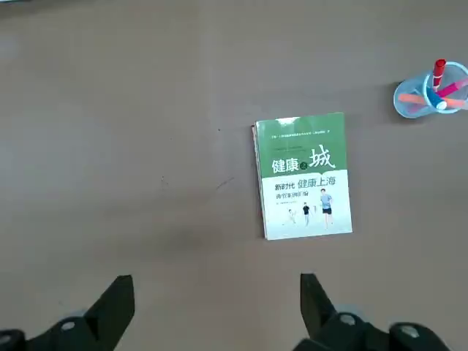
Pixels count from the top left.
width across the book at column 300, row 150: 17.8 centimetres
